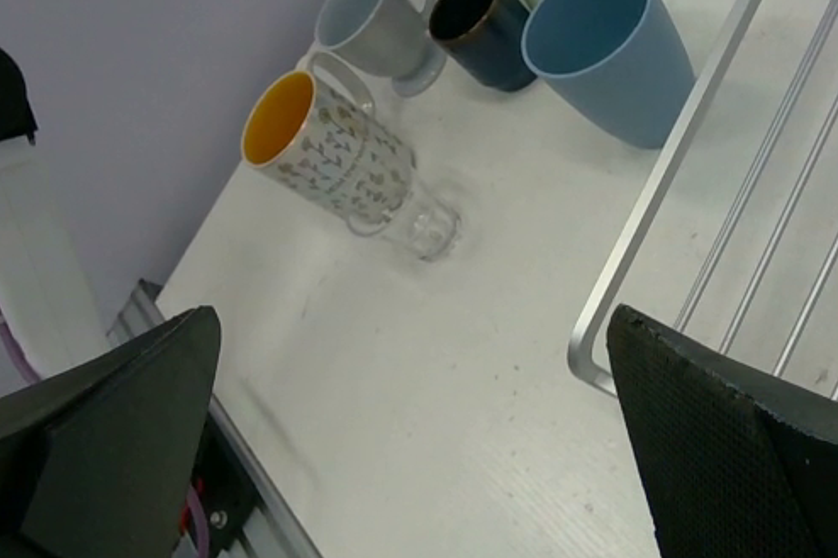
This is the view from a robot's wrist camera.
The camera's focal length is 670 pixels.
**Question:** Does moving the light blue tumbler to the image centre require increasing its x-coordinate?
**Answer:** no

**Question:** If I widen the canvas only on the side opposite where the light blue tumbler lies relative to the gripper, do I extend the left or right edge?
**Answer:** left

